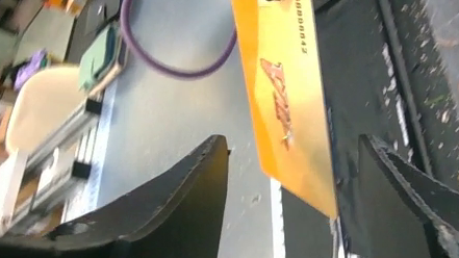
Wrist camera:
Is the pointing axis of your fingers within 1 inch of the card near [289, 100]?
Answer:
yes
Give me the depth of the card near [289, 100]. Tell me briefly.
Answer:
Depth: 5.8 inches.
